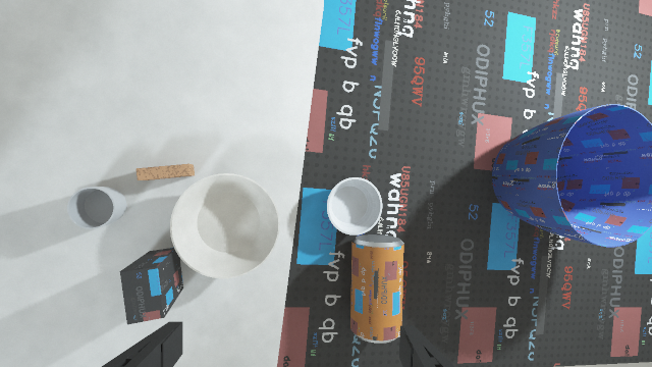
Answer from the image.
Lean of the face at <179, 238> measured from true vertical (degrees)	31°
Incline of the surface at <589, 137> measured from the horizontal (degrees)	79°
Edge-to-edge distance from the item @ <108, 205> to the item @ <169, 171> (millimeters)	29 mm
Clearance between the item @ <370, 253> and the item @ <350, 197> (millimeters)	4 mm
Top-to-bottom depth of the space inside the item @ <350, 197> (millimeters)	25 mm
